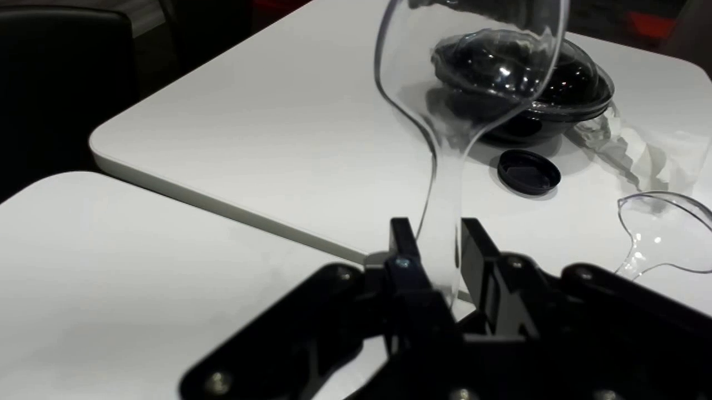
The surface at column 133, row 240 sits 0.403 m from the camera.
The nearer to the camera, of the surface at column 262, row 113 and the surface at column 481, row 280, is the surface at column 481, row 280.
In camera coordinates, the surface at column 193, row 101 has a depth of 0.596 m.
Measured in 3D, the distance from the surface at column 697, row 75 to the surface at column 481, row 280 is 1.050 m.
